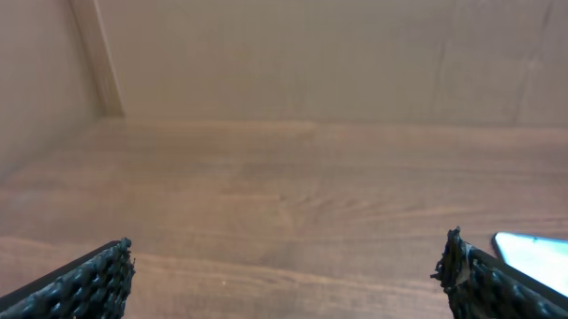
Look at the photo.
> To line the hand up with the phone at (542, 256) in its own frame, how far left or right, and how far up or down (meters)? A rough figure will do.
You'd move 0.26 m to the right and 0.15 m down.
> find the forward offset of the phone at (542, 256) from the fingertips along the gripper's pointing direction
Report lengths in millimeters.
About 149 mm, forward only.
